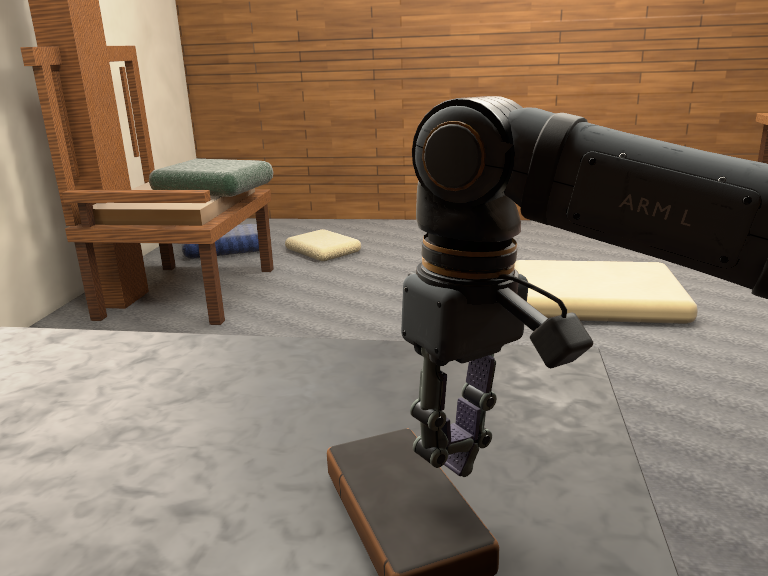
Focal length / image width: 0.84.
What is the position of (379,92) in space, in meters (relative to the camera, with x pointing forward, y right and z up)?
(4.755, -0.033, 1.436)

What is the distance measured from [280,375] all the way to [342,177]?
4.397 meters

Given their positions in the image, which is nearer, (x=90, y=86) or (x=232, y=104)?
(x=90, y=86)

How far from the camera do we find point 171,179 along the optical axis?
11.036ft

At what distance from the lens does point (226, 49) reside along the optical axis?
481.4 cm

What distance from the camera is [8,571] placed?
0.470 m

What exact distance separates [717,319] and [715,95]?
2077 millimetres

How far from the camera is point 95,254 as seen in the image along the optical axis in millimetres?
3401

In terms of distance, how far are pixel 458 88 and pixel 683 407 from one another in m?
3.003

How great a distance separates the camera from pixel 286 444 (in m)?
0.609

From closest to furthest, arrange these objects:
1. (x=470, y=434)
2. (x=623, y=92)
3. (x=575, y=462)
(x=470, y=434) < (x=575, y=462) < (x=623, y=92)

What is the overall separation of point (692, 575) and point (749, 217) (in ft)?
5.396

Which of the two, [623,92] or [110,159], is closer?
[110,159]

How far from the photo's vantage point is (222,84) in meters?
4.910

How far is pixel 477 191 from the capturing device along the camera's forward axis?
0.388m

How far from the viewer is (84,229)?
314.4cm

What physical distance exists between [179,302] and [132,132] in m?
1.042

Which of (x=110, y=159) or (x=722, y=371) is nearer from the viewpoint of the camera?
(x=722, y=371)

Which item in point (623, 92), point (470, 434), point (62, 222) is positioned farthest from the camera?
point (623, 92)

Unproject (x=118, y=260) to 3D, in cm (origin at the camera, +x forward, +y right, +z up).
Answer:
(341.3, -140.0, 14.5)

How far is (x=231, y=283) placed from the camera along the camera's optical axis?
381.6cm

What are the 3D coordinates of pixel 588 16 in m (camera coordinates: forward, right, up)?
(4.369, 1.381, 1.833)

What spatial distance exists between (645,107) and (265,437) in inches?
179.96
